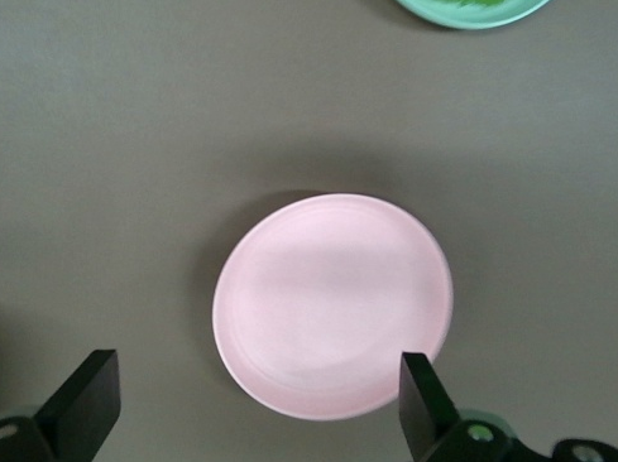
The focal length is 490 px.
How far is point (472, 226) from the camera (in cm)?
43.2
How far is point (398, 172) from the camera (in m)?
0.41
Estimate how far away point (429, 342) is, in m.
0.43
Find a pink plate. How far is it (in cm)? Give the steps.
Pixel: (334, 287)
Edges: (248, 393), (413, 217)
Apparent size = √((413 - 248)² + (393 - 217)²) = 241 px
Physical size ≈ 20.1 cm
Depth = focal length · physical size / apparent size = 490 · 20.1 / 241 = 40.9 cm
